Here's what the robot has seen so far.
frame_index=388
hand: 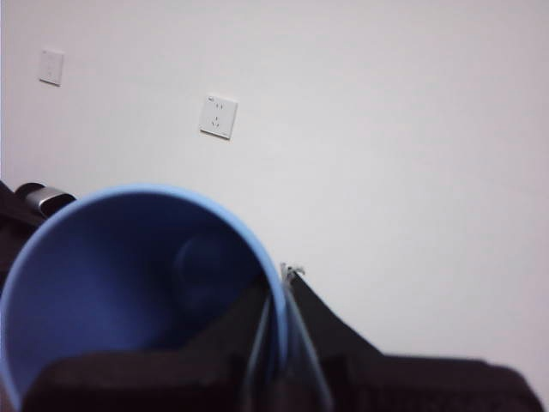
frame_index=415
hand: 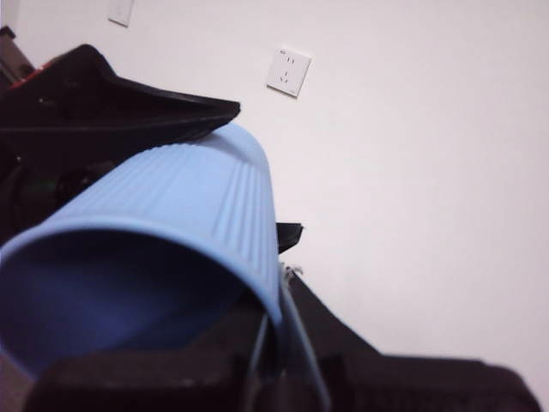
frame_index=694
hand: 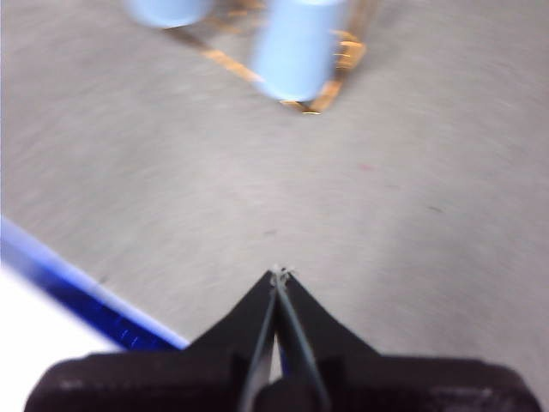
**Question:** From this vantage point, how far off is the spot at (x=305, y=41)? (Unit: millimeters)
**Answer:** 341

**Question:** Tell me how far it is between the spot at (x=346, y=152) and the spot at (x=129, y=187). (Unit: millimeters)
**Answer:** 239

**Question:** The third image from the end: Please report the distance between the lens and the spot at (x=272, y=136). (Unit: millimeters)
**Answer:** 902

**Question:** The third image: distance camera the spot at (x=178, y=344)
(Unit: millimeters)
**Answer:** 349

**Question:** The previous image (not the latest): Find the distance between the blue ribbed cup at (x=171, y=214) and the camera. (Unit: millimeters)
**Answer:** 96

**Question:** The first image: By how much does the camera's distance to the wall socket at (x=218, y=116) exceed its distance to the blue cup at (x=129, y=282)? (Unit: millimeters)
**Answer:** 753

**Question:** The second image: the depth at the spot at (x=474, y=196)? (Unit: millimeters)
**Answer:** 699

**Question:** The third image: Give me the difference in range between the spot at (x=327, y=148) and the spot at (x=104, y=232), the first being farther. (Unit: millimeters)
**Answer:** 68

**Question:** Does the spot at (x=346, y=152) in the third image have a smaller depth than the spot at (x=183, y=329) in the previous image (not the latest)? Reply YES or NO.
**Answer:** NO

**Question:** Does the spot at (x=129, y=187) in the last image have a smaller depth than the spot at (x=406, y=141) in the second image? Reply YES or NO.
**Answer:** YES

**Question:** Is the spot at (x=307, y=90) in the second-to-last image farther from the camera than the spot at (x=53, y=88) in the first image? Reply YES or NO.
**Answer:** NO

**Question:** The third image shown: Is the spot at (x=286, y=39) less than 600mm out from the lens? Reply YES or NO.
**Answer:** YES

